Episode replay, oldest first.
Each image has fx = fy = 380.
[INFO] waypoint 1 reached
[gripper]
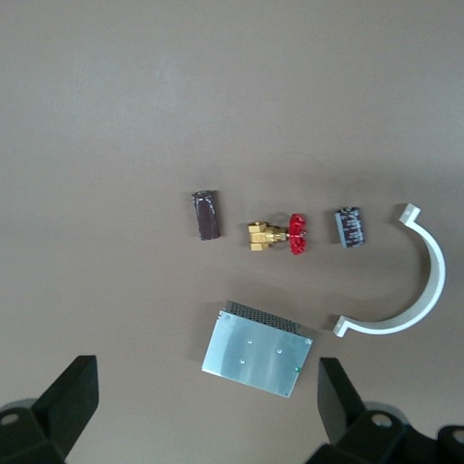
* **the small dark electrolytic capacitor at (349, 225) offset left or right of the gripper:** 0.157 m right
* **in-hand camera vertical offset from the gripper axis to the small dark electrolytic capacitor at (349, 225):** 0.048 m up
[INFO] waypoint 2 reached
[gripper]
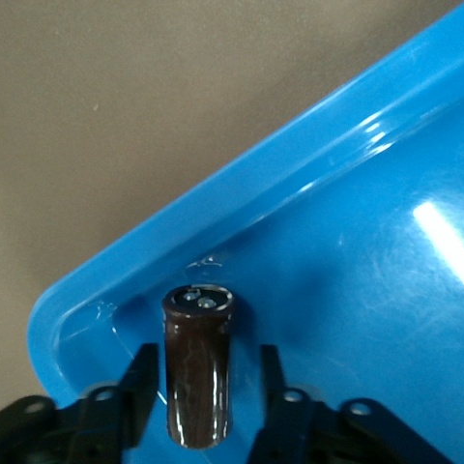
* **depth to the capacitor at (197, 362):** 0.141 m
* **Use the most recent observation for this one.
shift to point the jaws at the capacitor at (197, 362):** 0.002 m left and 0.017 m up
